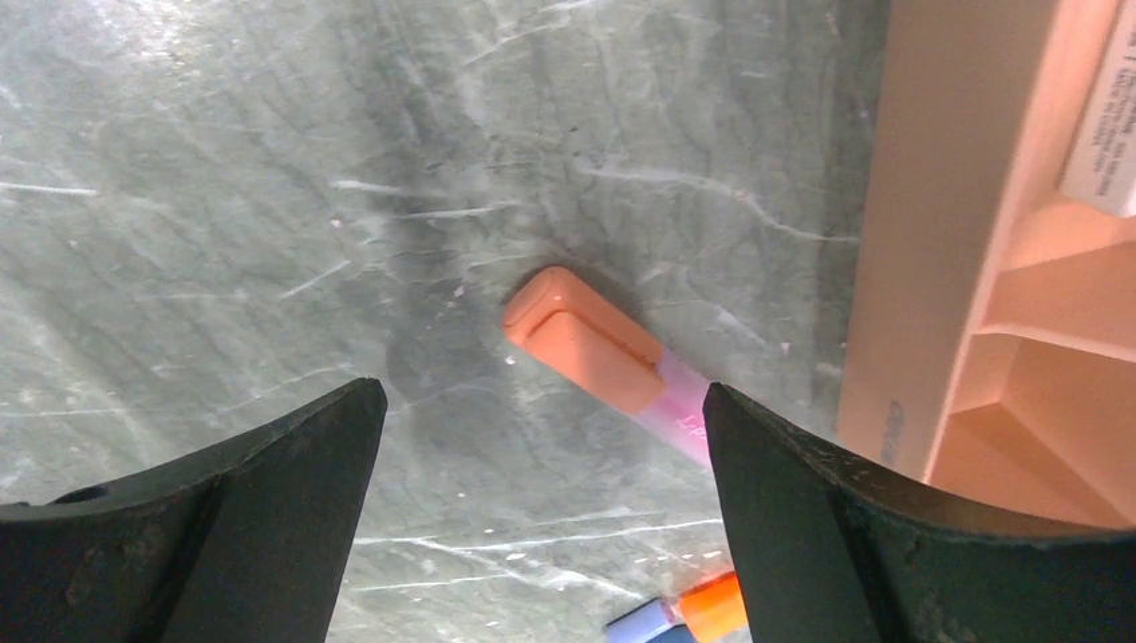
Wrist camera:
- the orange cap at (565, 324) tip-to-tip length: 2 inches.
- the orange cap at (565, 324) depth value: 6 inches.
